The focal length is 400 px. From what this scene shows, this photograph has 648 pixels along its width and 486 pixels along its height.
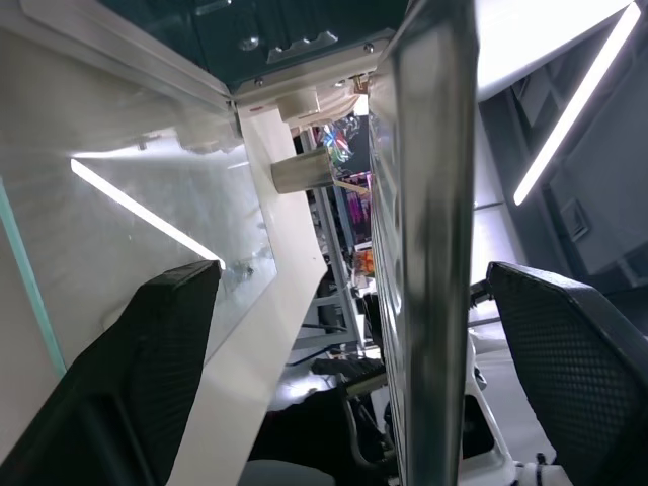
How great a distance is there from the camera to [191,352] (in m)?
0.081

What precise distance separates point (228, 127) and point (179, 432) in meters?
0.304

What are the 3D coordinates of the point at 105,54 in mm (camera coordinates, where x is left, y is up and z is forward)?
(99, 87, 179)

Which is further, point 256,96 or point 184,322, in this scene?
point 256,96

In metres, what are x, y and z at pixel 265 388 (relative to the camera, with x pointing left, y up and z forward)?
(0.045, -0.111, 0.309)

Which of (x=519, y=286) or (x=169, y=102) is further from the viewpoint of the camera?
(x=169, y=102)

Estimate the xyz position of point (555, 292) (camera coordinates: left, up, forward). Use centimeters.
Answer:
(-4.3, -0.9, 7.3)

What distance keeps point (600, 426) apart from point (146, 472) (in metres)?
0.072

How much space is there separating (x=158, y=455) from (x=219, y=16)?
1.113ft

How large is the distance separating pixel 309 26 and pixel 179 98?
133 millimetres

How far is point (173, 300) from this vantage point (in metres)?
0.073

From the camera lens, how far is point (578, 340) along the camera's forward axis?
0.066 meters

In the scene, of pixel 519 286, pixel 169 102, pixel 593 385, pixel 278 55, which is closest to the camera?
pixel 593 385

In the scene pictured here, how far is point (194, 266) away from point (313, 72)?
10.98 inches

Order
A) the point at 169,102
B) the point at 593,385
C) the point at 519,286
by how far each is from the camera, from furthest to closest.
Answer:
1. the point at 169,102
2. the point at 519,286
3. the point at 593,385

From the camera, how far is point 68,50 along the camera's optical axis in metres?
0.157

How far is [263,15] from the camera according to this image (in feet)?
1.053

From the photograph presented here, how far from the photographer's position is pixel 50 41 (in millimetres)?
148

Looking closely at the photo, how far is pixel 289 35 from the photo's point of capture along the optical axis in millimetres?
322

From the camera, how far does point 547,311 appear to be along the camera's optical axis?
75mm

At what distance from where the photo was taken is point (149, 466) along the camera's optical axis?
6.3cm

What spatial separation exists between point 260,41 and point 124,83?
0.170 metres
